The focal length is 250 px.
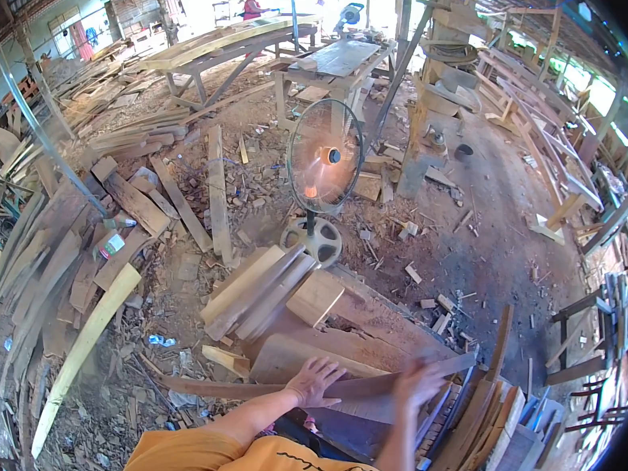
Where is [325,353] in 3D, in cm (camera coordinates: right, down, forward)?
(3.7, 31.7, 61.3)

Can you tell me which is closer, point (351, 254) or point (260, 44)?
point (351, 254)

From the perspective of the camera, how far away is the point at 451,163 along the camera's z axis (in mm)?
2059

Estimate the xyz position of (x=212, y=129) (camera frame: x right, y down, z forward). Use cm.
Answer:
(-98.3, -105.3, 212.0)

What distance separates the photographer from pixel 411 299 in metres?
1.403

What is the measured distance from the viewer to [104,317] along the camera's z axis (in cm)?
121.1

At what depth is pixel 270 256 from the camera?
2.566 feet

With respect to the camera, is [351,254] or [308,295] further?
[351,254]

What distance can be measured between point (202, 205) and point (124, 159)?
49.42 inches

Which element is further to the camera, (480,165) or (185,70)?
(480,165)

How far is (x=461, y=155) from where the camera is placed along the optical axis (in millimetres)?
2119

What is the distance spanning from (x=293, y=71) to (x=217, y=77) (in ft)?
7.483

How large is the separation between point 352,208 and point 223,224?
897mm

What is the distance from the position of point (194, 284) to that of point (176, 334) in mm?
356

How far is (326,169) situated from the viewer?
5.966 feet

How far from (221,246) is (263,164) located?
80.5 centimetres

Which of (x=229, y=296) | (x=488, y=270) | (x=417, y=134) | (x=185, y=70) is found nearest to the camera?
(x=229, y=296)

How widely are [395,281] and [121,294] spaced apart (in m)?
1.837

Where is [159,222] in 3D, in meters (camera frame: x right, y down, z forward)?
(-1.142, -0.096, 1.580)

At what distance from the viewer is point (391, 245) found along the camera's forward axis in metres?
1.587

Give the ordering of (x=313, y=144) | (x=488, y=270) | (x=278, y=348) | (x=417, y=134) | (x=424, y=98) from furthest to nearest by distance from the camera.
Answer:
1. (x=488, y=270)
2. (x=417, y=134)
3. (x=424, y=98)
4. (x=313, y=144)
5. (x=278, y=348)

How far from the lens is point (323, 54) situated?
5.409 feet

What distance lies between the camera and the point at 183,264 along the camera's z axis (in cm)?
151.4
